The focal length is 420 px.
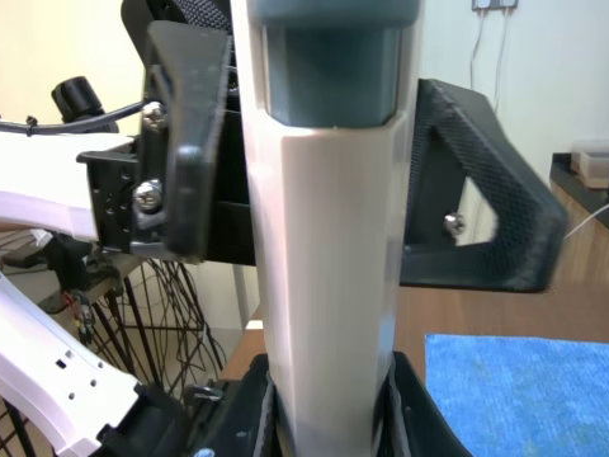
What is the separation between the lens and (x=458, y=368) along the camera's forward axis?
1.957 ft

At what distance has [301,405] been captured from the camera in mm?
73

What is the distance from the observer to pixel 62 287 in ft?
3.118

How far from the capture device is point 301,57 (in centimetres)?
4.9

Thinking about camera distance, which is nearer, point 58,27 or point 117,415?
point 117,415

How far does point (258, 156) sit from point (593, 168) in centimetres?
142.8

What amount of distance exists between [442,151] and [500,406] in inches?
20.48

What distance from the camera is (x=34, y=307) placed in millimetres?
358

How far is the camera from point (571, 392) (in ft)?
1.762

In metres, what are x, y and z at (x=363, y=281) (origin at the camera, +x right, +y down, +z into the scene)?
(0.009, 0.008, 0.061)

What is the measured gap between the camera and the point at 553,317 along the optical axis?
0.688 m

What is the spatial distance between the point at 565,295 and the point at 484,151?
786 mm

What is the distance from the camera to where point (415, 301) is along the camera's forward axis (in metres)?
0.767

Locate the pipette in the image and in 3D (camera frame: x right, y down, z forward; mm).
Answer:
(333, 241), at (4, 2, 58)

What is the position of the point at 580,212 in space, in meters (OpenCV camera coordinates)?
(0.814, -0.047, 1.177)

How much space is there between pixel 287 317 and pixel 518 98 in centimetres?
150.2

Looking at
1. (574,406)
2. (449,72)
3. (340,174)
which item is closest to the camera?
(340,174)

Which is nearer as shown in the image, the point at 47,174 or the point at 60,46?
the point at 47,174
